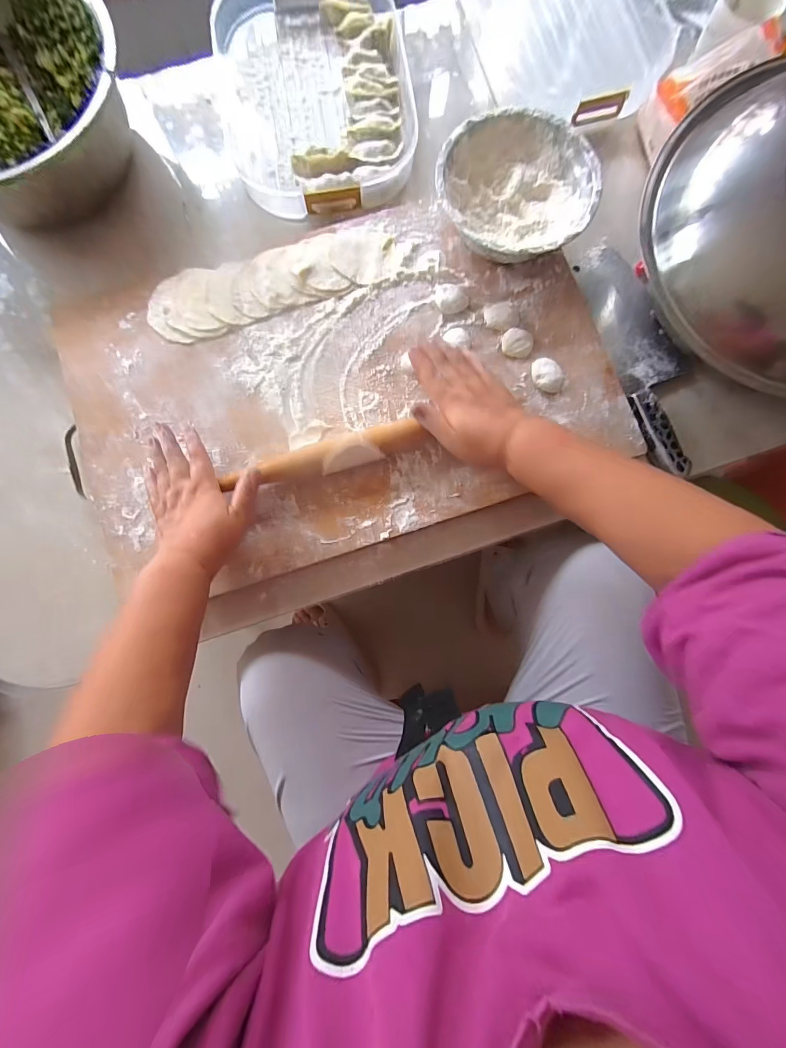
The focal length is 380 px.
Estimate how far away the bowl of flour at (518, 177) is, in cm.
42.0
